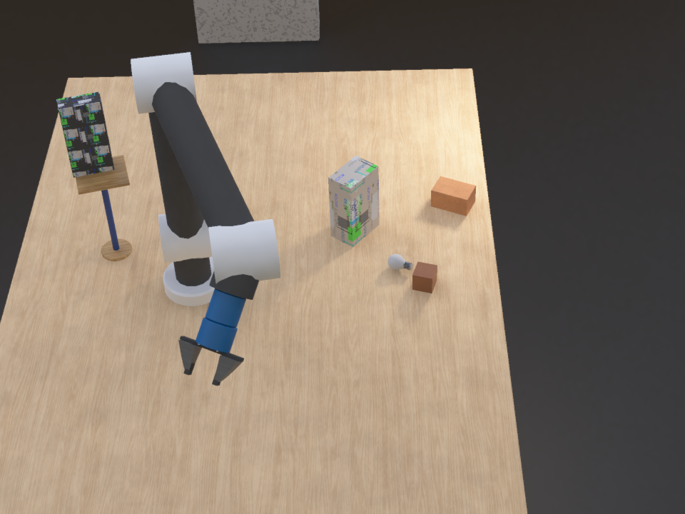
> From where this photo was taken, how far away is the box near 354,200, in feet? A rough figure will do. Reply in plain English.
It's 9 ft away.
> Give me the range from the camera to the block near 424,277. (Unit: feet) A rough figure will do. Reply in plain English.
9 ft.
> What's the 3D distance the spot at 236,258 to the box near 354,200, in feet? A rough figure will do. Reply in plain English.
Straight line: 2 ft.
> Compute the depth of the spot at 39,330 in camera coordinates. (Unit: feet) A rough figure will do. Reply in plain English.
9 ft.
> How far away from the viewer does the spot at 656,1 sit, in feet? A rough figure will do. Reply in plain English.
The camera is 16 ft from the spot at 656,1.
